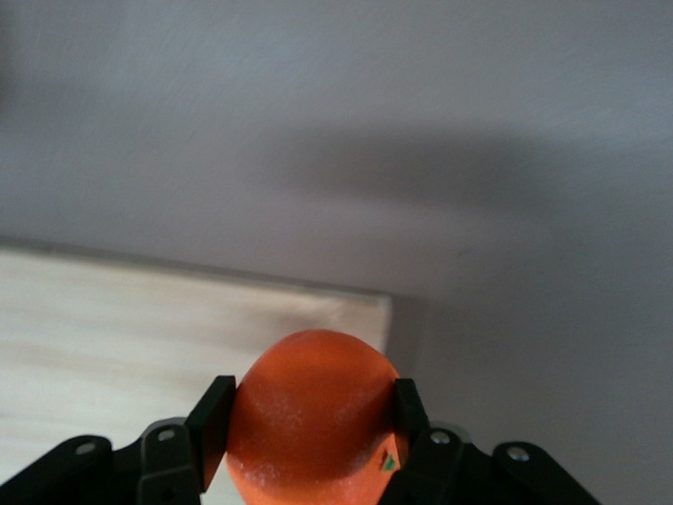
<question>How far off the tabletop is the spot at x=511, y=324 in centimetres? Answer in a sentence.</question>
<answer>It's 0 cm up.</answer>
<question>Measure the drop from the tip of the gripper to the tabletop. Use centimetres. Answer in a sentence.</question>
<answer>I'd estimate 7 cm.</answer>
